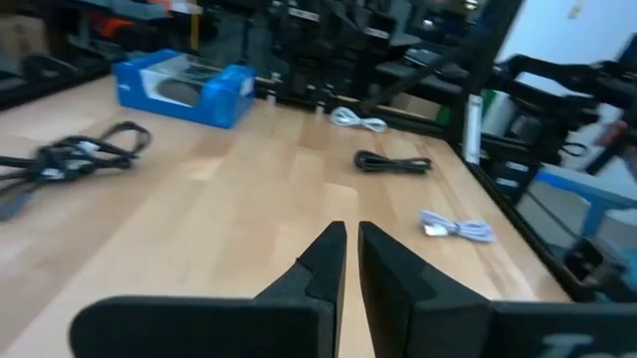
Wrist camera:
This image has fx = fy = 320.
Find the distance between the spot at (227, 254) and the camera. 0.293 metres
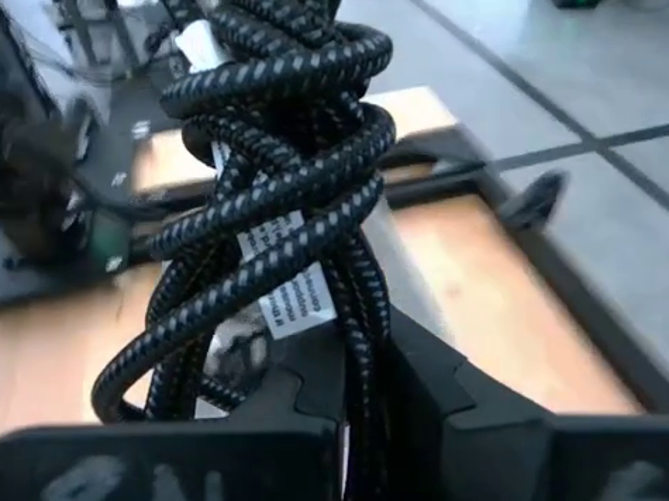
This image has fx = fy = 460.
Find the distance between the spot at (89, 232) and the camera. 0.362 metres
